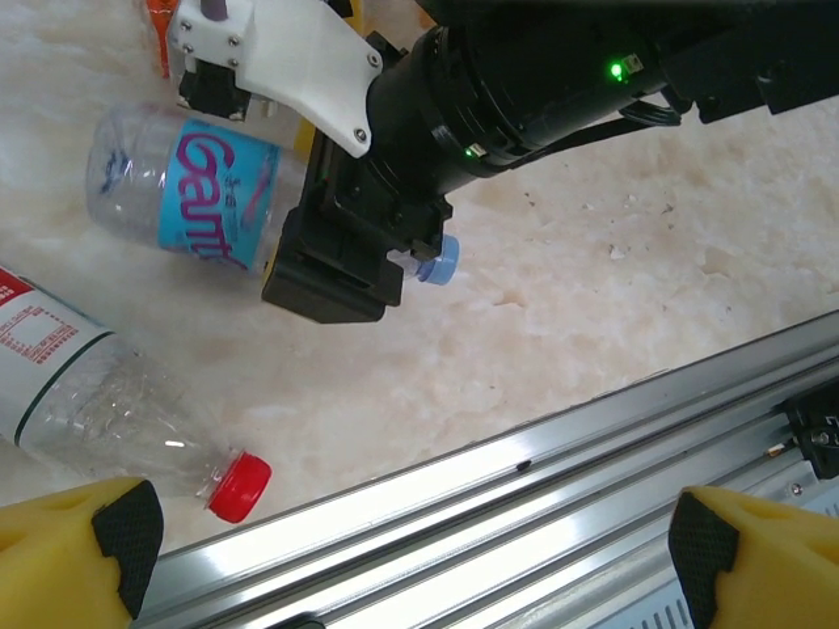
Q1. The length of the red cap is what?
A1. 3.3 cm.

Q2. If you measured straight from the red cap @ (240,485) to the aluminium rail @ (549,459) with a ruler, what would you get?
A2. 20.5 cm.

